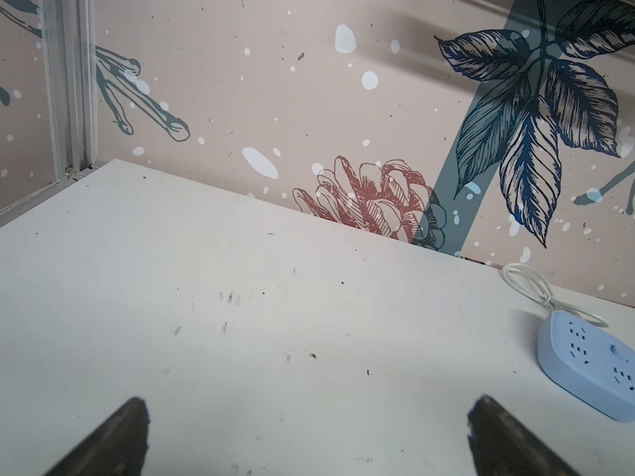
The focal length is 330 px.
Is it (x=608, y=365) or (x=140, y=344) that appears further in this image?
(x=608, y=365)

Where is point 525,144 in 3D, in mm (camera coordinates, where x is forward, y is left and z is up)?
(510, -318, 135)

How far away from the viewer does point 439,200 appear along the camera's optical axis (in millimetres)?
550

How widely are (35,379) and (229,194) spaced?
0.326 m

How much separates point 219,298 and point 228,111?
0.280m

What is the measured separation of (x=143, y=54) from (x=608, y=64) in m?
0.644

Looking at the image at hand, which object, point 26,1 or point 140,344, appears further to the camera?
point 26,1

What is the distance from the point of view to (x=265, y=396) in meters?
0.263

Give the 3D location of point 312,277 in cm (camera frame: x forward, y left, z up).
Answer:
(40.1, 0.6, -4.4)

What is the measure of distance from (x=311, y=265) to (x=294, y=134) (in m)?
0.198

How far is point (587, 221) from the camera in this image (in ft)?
1.862

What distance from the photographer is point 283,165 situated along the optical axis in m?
0.520

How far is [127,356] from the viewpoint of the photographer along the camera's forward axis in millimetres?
254

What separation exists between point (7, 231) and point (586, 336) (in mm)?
636

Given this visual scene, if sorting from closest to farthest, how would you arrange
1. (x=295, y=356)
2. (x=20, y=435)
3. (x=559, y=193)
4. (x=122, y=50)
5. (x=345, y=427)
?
(x=20, y=435), (x=345, y=427), (x=295, y=356), (x=122, y=50), (x=559, y=193)

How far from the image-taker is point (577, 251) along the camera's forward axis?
59.3 centimetres

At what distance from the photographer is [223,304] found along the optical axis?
0.325 meters

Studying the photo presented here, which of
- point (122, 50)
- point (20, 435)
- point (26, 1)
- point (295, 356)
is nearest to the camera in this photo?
point (20, 435)

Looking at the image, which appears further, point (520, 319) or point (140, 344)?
point (520, 319)

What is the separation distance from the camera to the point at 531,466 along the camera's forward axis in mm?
71

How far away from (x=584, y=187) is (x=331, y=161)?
0.408 m

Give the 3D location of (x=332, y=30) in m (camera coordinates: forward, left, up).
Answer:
(0.436, -0.019, 0.262)

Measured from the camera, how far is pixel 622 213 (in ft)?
1.839
